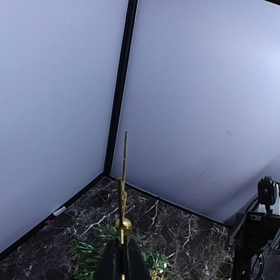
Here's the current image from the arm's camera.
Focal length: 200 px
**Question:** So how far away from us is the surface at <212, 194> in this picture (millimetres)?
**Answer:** 873

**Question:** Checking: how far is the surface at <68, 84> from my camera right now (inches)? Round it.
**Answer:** 23

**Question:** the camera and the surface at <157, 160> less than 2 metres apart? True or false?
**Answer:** True

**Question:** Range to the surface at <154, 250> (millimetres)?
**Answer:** 654

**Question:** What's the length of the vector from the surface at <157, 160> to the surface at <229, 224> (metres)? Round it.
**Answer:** 0.49

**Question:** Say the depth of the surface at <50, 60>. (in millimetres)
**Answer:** 482

